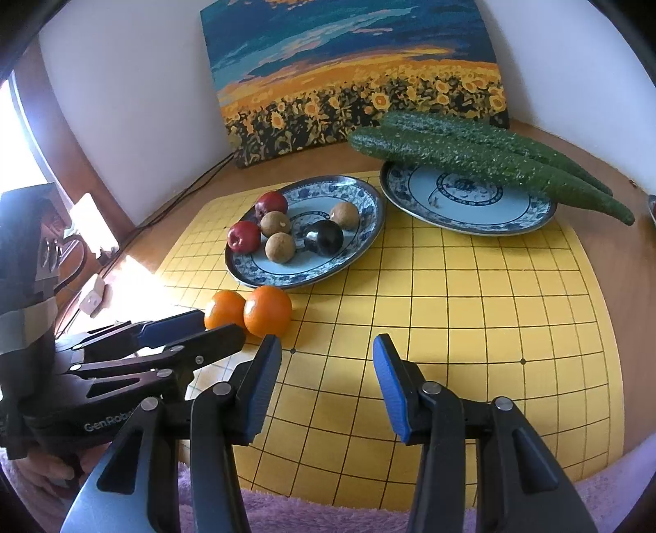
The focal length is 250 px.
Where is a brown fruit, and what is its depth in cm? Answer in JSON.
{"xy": [274, 222], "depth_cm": 21.2}
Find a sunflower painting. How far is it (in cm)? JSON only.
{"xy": [301, 73], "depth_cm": 31.0}
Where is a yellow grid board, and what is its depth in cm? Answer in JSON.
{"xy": [493, 317], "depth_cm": 12.9}
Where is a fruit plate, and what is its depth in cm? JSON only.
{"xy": [313, 197], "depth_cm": 25.8}
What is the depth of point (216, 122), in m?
0.43
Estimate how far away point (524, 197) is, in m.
0.17
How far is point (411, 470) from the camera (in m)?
0.09
